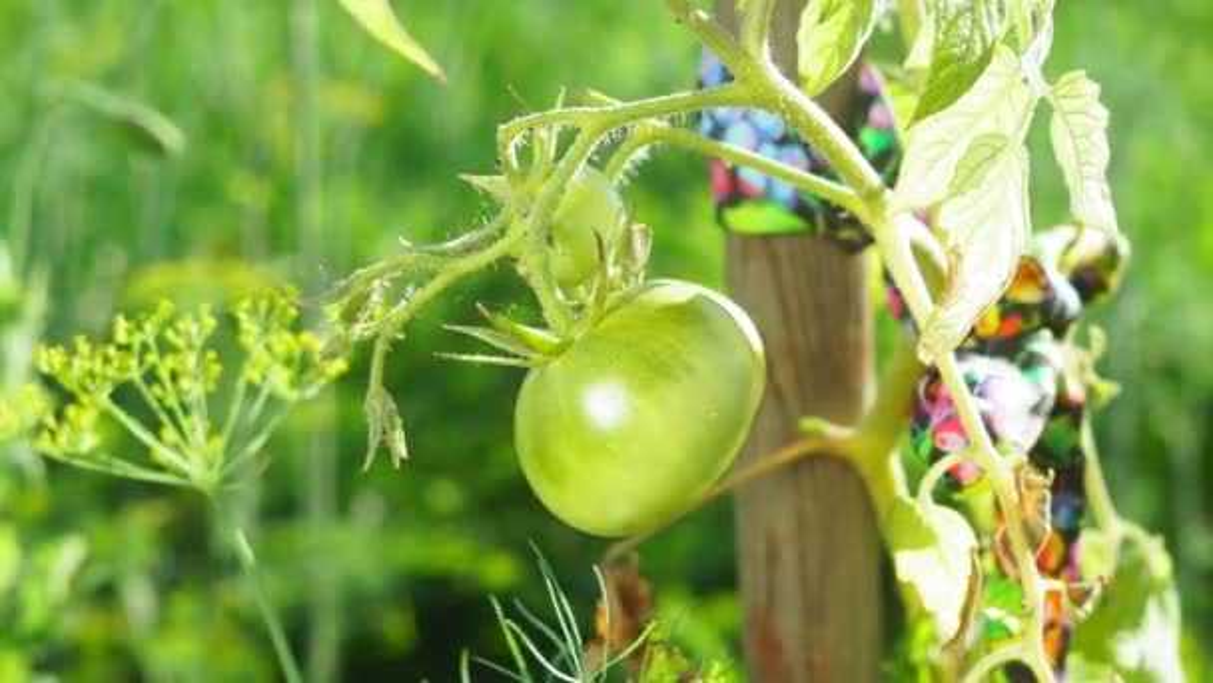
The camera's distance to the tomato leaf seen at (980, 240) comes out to 0.67 m.
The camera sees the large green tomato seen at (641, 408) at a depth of 0.68 m.
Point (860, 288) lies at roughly 0.90 m from the camera.
